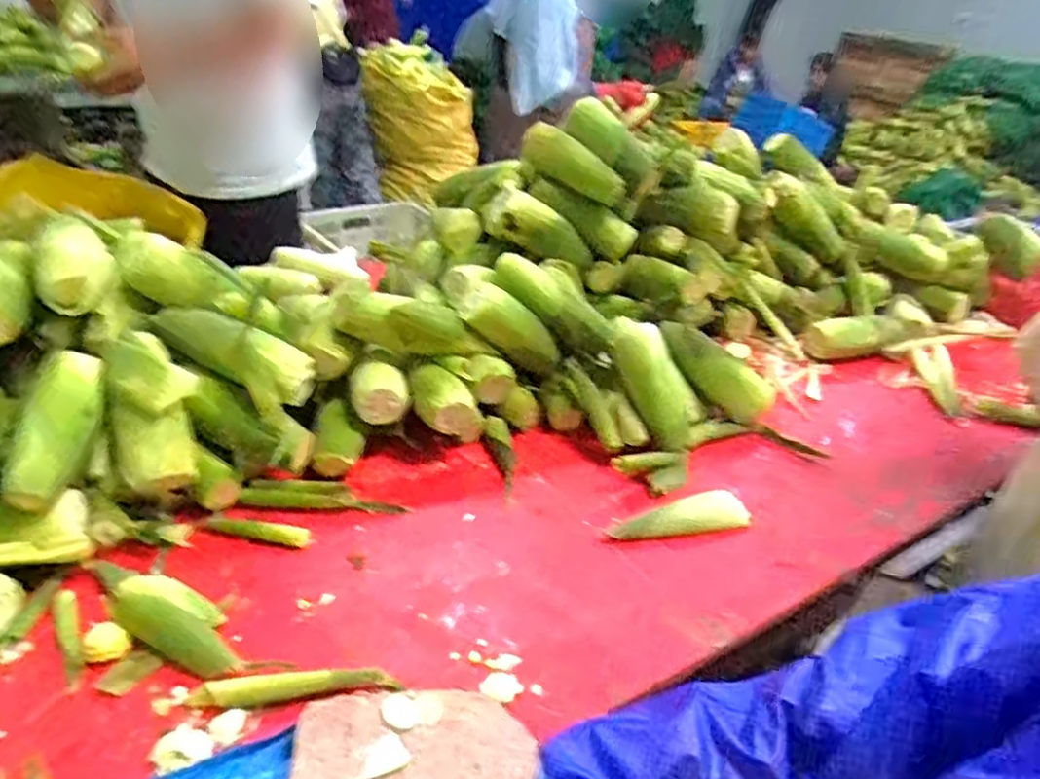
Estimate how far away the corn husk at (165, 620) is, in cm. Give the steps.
Edges: (89, 563), (242, 669)
Physical span ≈ 17.8 cm
Span in pixels = √((242 − 89)² + (669 − 563)²) = 186 px
Focal length ≈ 690 px
Depth = focal length × physical span ÷ span in pixels = 690 × 17.8 ÷ 186 = 66.0 cm
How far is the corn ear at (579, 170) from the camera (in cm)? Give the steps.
Edges: (523, 140), (625, 190)
Physical span ≈ 17.9 cm
Span in pixels = √((625 − 523)² + (190 − 140)²) = 114 px
Depth = focal length × physical span ÷ span in pixels = 690 × 17.9 ÷ 114 = 108.3 cm
